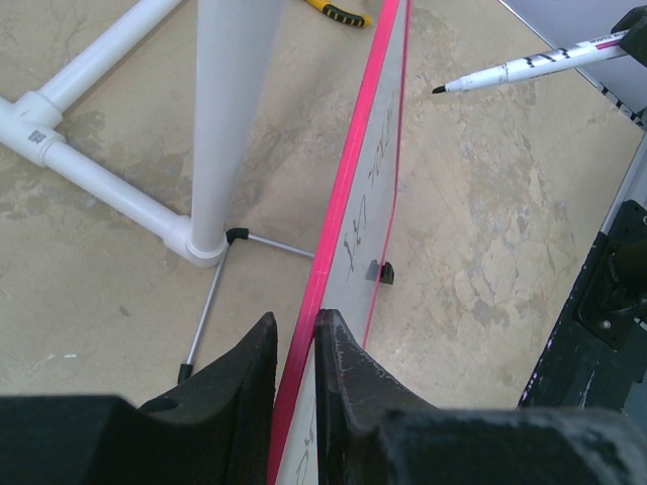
- hand lateral shift for the marker at (601, 50) (cm; use signs: + is right): 13
- end effector to the marker at (601, 50) axial (cm): 11
